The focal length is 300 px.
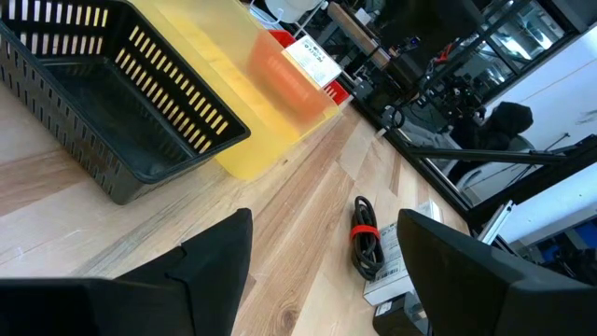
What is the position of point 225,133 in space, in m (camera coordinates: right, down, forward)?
(-0.063, -0.032, 0.251)

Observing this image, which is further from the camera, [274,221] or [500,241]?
[500,241]

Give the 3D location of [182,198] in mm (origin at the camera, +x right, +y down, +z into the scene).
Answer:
(-93, 21, 236)

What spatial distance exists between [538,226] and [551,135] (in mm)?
1078

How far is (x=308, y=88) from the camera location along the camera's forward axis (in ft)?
1.347

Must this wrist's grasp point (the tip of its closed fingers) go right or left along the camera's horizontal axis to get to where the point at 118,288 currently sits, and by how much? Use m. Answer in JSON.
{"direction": "left", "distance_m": 0.034}

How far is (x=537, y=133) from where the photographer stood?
11.122 ft

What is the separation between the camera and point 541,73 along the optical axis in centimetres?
335.8

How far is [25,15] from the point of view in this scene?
0.207 m

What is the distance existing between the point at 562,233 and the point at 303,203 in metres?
4.445

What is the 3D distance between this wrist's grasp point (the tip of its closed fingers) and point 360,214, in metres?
0.274

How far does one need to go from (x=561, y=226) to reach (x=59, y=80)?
462.3 cm

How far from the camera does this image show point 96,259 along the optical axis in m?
0.171

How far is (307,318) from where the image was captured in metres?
0.243

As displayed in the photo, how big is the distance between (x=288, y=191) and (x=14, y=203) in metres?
0.222

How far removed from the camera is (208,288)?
68mm

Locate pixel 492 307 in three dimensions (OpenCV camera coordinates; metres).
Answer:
(0.040, 0.028, 0.062)

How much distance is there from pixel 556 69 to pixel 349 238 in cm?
421.6

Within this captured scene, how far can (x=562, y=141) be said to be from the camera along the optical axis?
3.289 metres

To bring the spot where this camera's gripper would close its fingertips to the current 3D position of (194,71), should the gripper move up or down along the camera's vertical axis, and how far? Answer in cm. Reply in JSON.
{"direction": "up", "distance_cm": 10.1}

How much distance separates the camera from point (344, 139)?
0.541 meters

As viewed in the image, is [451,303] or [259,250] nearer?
[451,303]

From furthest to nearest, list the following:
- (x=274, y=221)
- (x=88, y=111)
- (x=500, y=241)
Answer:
(x=500, y=241)
(x=274, y=221)
(x=88, y=111)

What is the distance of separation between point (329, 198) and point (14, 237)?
293mm

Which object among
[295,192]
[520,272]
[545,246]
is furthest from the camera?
[545,246]

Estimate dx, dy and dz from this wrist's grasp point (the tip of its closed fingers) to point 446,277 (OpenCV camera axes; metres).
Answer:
(0.027, 0.008, -0.032)

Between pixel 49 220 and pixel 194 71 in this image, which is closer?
pixel 49 220
